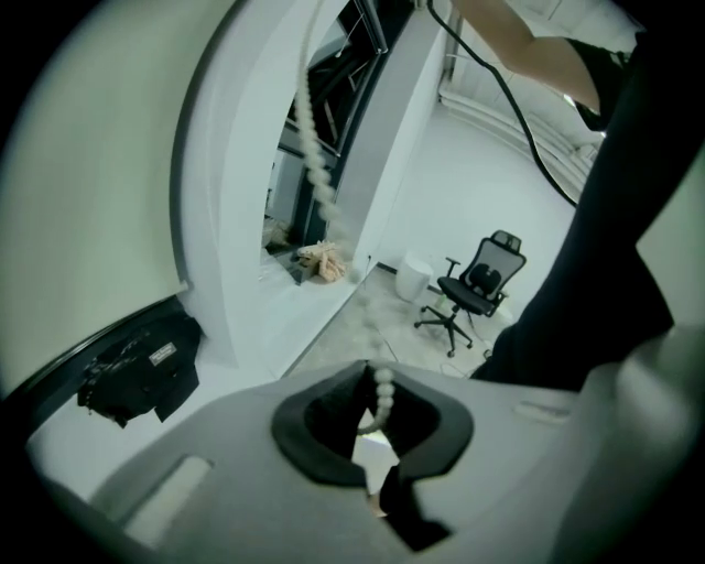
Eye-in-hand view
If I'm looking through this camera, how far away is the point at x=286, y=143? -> 515 mm
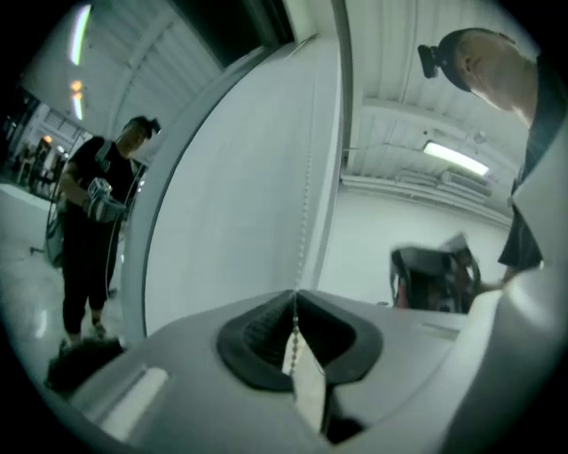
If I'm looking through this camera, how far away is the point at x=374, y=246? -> 2101 mm
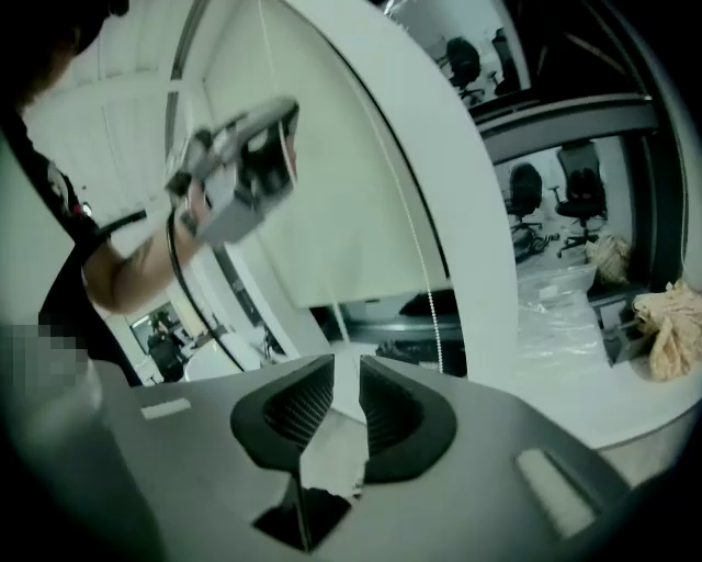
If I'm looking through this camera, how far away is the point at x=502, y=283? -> 171 mm
